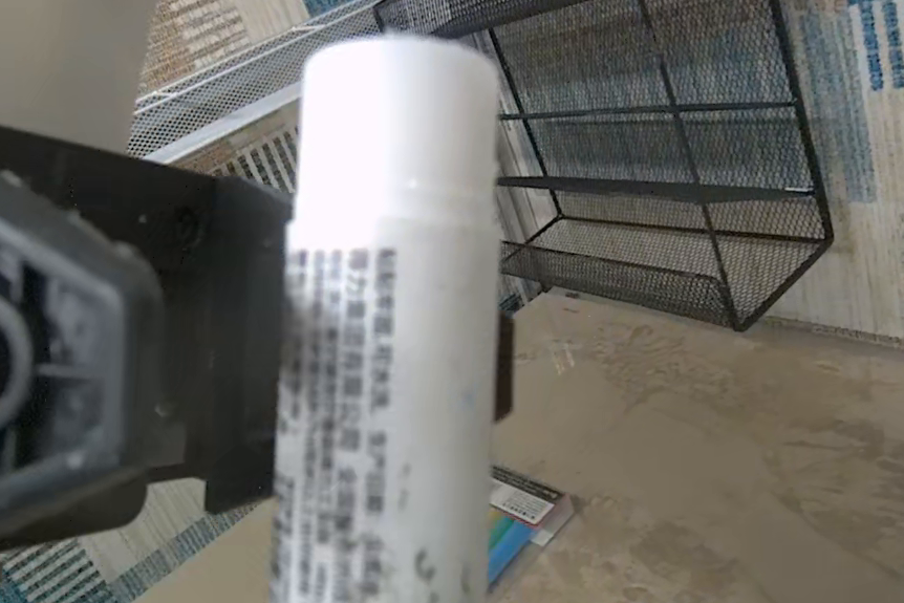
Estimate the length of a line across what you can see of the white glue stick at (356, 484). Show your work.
Physical size ~ 2.2 cm
Endpoints: (277, 481), (486, 489)
Size in the image = sqrt((486 - 277)**2 + (489 - 481)**2) = 209 px
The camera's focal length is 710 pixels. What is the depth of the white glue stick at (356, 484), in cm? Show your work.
Depth = focal length * physical size / size in the image = 710 * 2.2 / 209 = 7.5 cm
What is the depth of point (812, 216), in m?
0.57
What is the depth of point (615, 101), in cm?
69.5
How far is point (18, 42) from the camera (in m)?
0.13
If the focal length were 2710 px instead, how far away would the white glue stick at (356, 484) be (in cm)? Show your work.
Depth = focal length * physical size / size in the image = 2710 * 2.2 / 209 = 28.5 cm
